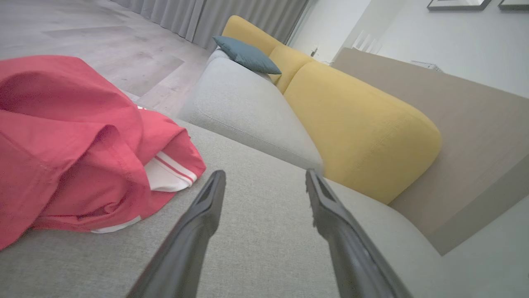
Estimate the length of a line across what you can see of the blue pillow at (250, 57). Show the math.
Physical size ~ 64.4 cm
Edge pixels: (213, 37), (281, 73)
Apparent size = sqrt((281 - 213)**2 + (73 - 37)**2) = 77 px
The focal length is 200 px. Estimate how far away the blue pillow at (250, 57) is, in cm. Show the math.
Depth = focal length * physical size / apparent size = 200 * 64.4 / 77 = 167.3 cm
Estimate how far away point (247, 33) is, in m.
2.546
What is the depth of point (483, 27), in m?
1.022
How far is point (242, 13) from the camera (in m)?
3.143
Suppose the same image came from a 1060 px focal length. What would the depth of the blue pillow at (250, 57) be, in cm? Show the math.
Depth = focal length * physical size / apparent size = 1060 * 64.4 / 77 = 886.5 cm
